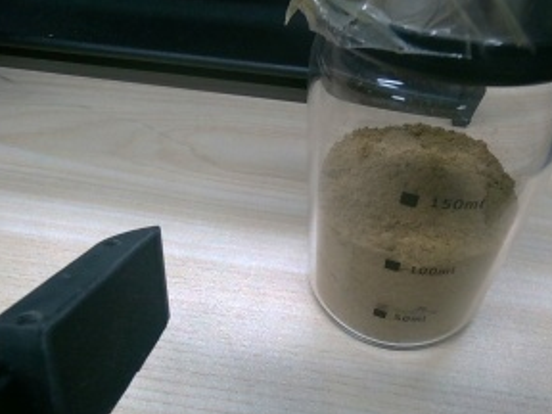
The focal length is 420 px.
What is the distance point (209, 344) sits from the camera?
0.495ft

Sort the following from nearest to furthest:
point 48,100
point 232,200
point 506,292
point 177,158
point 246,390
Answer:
1. point 246,390
2. point 506,292
3. point 232,200
4. point 177,158
5. point 48,100

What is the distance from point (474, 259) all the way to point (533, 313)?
62 millimetres

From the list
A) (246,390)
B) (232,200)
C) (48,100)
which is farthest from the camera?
(48,100)

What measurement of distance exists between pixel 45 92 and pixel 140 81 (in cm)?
5.7

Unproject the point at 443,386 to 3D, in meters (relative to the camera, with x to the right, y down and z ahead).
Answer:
(0.057, 0.061, 0.135)

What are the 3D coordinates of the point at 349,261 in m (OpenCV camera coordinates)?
(0.023, 0.017, 0.128)

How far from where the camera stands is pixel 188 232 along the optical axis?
190mm

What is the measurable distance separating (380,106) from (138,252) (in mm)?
60

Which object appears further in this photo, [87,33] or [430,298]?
[87,33]

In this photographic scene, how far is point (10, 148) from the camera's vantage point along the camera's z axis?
23.9 centimetres

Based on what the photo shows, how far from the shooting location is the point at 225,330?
15.5 cm

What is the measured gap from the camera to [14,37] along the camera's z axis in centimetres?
29.7

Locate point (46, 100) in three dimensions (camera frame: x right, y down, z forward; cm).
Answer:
(-14.0, -6.5, 27.4)

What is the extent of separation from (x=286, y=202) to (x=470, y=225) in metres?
0.108

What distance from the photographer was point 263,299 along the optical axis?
0.163 meters

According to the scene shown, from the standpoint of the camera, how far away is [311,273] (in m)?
0.158

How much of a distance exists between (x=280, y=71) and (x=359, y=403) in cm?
20.5

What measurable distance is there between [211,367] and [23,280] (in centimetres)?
8.6

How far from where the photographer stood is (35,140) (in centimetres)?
24.3

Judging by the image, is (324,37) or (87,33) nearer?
(324,37)

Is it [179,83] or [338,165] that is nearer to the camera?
[338,165]

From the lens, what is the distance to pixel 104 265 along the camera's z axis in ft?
0.238
